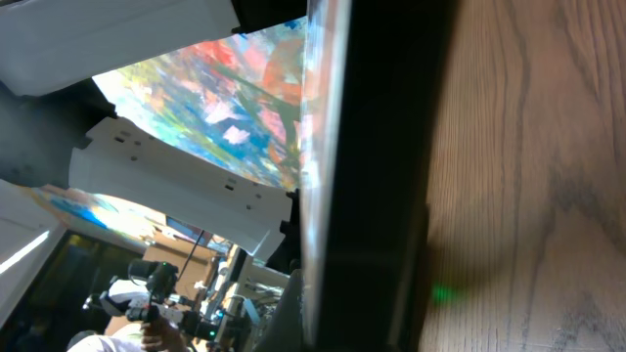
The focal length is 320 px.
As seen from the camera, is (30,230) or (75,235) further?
(75,235)

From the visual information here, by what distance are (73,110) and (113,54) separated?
0.092 m

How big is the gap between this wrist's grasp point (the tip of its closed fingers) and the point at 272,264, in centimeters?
22.1

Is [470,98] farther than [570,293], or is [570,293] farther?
[470,98]

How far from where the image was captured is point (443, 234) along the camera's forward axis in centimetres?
35.1

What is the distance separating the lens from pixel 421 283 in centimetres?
35.0

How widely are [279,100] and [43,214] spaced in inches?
172.89

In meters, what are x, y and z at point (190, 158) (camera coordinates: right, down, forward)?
(-0.114, -0.015, 0.303)

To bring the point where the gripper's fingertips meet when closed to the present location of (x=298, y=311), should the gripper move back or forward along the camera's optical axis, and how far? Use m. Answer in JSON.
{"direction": "back", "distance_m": 0.024}

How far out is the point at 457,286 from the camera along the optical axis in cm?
30.2

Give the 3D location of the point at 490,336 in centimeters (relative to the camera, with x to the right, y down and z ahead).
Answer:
(14.4, 13.0, 25.1)

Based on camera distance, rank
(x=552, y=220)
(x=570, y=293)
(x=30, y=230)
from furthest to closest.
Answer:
(x=30, y=230) > (x=552, y=220) > (x=570, y=293)

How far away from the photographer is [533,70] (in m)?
0.323

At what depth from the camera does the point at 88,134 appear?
265 mm

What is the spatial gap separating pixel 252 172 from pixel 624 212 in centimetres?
139.3

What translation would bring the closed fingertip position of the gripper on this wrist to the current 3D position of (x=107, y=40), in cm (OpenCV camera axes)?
(-12.9, -12.0, 10.6)

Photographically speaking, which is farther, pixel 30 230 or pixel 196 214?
pixel 30 230

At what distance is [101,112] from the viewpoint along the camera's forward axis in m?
0.282

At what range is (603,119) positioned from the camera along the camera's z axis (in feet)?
0.782

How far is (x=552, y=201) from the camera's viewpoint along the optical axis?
249 millimetres

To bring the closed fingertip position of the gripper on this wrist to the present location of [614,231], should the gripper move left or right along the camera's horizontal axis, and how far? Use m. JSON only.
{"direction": "right", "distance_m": 0.197}

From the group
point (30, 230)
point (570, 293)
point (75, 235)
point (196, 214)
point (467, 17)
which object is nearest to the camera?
point (570, 293)

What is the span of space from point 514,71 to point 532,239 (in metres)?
0.198

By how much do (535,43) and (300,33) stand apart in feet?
1.874

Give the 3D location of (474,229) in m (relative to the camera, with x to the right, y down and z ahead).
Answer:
(0.163, 0.054, 0.312)

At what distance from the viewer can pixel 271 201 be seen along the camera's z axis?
0.320 metres

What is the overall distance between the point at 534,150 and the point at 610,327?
0.493ft
